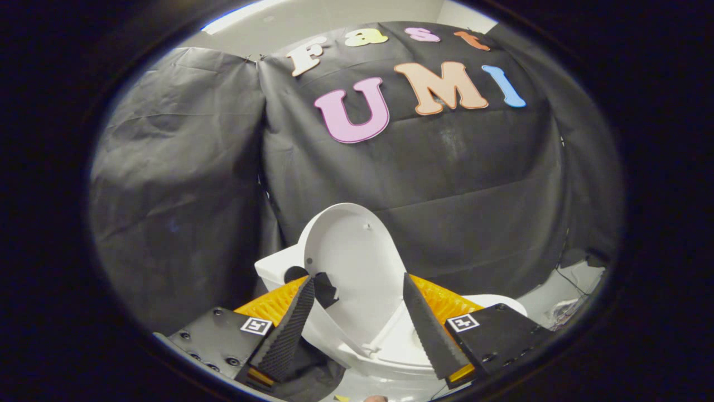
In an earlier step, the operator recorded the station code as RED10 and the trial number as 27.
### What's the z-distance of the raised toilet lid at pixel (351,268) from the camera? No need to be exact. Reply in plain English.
The distance between the lens and the raised toilet lid at pixel (351,268) is 16 inches.

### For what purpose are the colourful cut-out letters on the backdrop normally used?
Spelling out words for display

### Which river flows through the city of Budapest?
The Danube

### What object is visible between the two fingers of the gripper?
A white toilet with a raised lid is visible between the fingers.

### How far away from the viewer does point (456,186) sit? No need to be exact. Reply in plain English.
By my estimate, point (456,186) is 25 inches from the camera.

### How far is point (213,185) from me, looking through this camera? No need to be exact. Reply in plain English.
The depth of point (213,185) is 18 inches.

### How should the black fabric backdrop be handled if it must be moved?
Gently, without tugging or tearing it

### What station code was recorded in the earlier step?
The station code recorded was RED10.

